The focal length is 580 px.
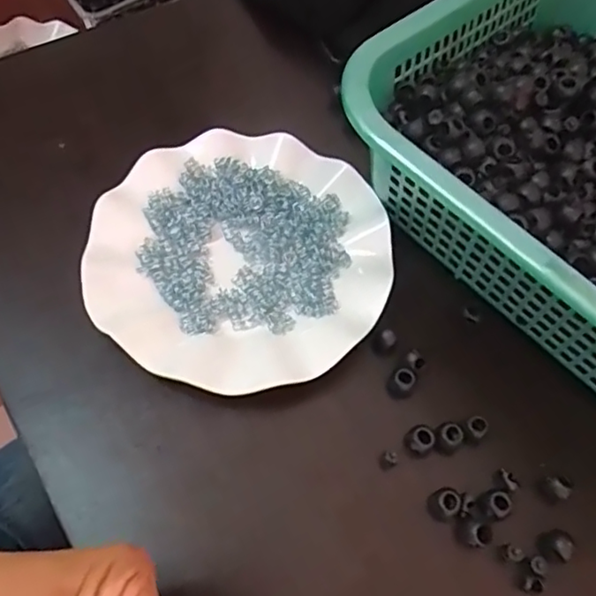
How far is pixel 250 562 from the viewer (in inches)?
12.12

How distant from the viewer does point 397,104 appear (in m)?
0.369

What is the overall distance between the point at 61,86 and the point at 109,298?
200 millimetres

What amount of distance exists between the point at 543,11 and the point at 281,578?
439mm

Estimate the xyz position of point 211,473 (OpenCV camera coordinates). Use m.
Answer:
(-0.048, 0.097, 0.323)

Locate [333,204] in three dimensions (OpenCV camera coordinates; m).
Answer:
(0.024, -0.063, 0.388)

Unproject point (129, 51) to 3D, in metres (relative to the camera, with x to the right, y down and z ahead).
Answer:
(-0.131, -0.192, 0.451)

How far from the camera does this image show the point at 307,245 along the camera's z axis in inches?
14.76

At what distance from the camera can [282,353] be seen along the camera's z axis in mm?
343

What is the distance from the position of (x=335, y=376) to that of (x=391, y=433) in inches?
1.84

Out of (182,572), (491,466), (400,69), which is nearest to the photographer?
(182,572)

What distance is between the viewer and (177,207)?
381 millimetres

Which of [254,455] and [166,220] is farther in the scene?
[166,220]

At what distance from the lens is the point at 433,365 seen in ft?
1.180

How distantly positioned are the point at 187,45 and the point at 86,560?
1.256 feet

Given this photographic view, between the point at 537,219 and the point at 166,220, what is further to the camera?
the point at 166,220

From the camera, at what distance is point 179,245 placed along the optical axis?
372 millimetres

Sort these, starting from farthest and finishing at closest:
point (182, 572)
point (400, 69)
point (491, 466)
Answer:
1. point (400, 69)
2. point (491, 466)
3. point (182, 572)

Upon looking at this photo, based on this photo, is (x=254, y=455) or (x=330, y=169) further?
(x=330, y=169)

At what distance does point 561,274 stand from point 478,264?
0.077m

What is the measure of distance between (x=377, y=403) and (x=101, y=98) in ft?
0.990

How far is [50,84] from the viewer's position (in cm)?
44.2

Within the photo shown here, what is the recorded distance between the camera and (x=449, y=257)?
370mm
